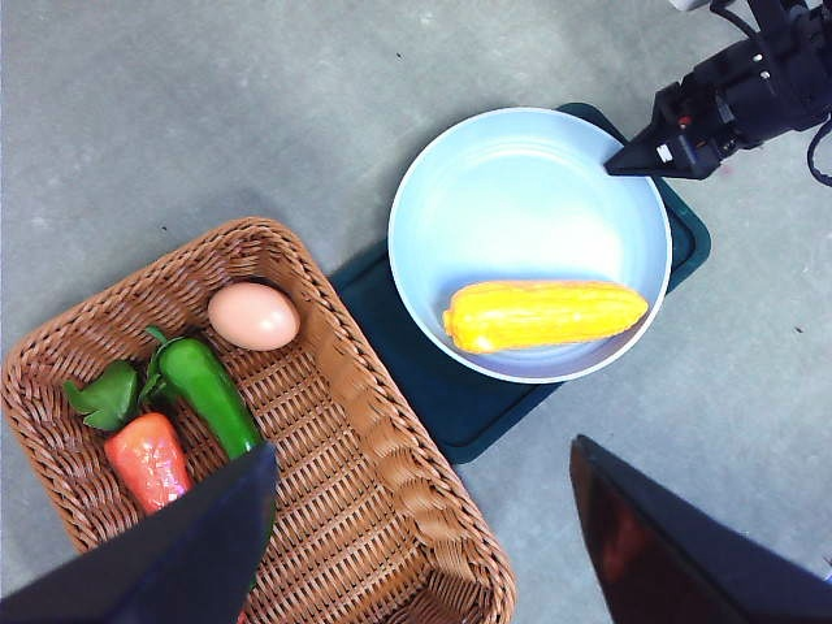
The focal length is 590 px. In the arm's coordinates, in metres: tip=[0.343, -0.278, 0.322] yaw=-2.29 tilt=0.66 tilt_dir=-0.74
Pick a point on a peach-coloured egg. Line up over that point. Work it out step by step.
Peach-coloured egg: at (254, 316)
Where the gripper would land: (423, 482)
Gap right in the picture ~ -0.108 m
Gap up in the picture ~ 0.102 m
Picture right, in the arm's axes = (cos(yaw), sin(yaw)) = (cos(-2.29), sin(-2.29)) = (-0.659, -0.752)
Picture up, in the arm's axes = (-sin(yaw), cos(yaw)) = (0.752, -0.659)
Move = gap right * picture right + gap up * picture up = -0.108 * (-0.659, -0.752) + 0.102 * (0.752, -0.659) = (0.148, 0.014) m
Goal = tip + move = (0.343, -0.278) + (0.148, 0.014) = (0.491, -0.264) m
Distance to move = sqrt(0.148**2 + 0.014**2) = 0.149 m
Already lined up (within 0.02 m)? 0.149 >= 0.02, so no
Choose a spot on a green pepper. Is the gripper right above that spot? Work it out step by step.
Green pepper: at (215, 397)
Where the gripper would land: (423, 482)
Gap right in the picture ~ -0.131 m
Gap up in the picture ~ 0.053 m
Picture right, in the arm's axes = (cos(yaw), sin(yaw)) = (cos(-2.29), sin(-2.29)) = (-0.659, -0.752)
Picture up, in the arm's axes = (-sin(yaw), cos(yaw)) = (0.752, -0.659)
Move = gap right * picture right + gap up * picture up = -0.131 * (-0.659, -0.752) + 0.053 * (0.752, -0.659) = (0.126, 0.064) m
Goal = tip + move = (0.343, -0.278) + (0.126, 0.064) = (0.469, -0.214) m
Distance to move = sqrt(0.126**2 + 0.064**2) = 0.141 m
Lined up (within 0.02 m)? 0.141 >= 0.02, so no
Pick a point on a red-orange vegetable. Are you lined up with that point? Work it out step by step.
Red-orange vegetable: at (150, 460)
Where the gripper would land: (423, 482)
Gap right in the picture ~ -0.165 m
Gap up in the picture ~ 0.014 m
Picture right, in the arm's axes = (cos(yaw), sin(yaw)) = (cos(-2.29), sin(-2.29)) = (-0.659, -0.752)
Picture up, in the arm's axes = (-sin(yaw), cos(yaw)) = (0.752, -0.659)
Move = gap right * picture right + gap up * picture up = -0.165 * (-0.659, -0.752) + 0.014 * (0.752, -0.659) = (0.119, 0.115) m
Goal = tip + move = (0.343, -0.278) + (0.119, 0.115) = (0.462, -0.163) m
Distance to move = sqrt(0.119**2 + 0.115**2) = 0.165 m
Lined up (within 0.02 m)? 0.165 >= 0.02, so no
